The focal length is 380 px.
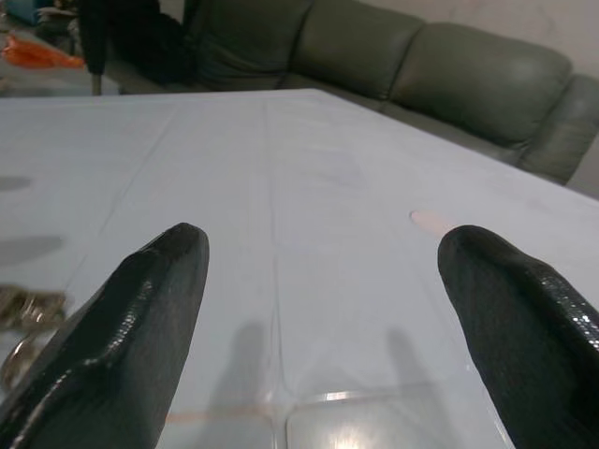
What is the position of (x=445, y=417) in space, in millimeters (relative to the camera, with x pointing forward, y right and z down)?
(184, 72, 97)

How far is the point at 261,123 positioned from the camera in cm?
52.8

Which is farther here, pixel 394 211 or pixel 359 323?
pixel 394 211

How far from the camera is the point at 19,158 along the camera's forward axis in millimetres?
287

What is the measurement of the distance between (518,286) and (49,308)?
193 millimetres

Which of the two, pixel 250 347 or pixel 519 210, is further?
pixel 519 210

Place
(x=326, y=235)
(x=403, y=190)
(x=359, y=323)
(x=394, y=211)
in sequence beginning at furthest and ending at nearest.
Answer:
(x=403, y=190), (x=394, y=211), (x=326, y=235), (x=359, y=323)

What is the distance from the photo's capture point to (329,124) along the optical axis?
2.030 ft

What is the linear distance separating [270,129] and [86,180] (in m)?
0.274

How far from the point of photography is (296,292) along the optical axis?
23.7 centimetres

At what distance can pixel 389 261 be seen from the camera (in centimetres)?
29.7

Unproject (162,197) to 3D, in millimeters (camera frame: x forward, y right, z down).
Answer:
(292, -105, -16)

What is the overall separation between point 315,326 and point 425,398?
6.7cm

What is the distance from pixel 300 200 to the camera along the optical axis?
1.152 feet

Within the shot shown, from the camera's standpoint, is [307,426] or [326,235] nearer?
[307,426]

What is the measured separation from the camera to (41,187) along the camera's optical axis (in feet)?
0.862

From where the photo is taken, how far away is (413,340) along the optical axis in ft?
0.742

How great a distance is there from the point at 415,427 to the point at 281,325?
0.270ft

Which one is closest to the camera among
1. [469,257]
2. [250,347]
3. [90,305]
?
[90,305]

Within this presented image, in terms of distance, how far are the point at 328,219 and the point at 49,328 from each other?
0.221 meters

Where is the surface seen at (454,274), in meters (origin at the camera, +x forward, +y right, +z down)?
(0.096, 0.040, 0.014)

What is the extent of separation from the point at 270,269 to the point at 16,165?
0.205 metres

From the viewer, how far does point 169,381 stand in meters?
0.073
